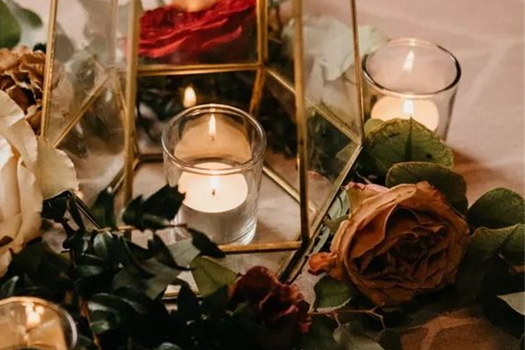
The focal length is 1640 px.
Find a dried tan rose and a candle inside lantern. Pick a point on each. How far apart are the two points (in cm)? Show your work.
Dried tan rose: at (395, 242), depth: about 79.7 cm
Candle inside lantern: at (216, 170), depth: about 82.4 cm
Gap across the image: about 9.3 cm
Depth gap = 82.4 - 79.7 = 2.7 cm
Straight-line distance = sqrt(gap across the image^2 + depth gap^2) = sqrt(9.3^2 + 2.7^2) = 9.7 cm
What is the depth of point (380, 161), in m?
0.859
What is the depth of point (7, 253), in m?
0.780
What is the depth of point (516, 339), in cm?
82.4
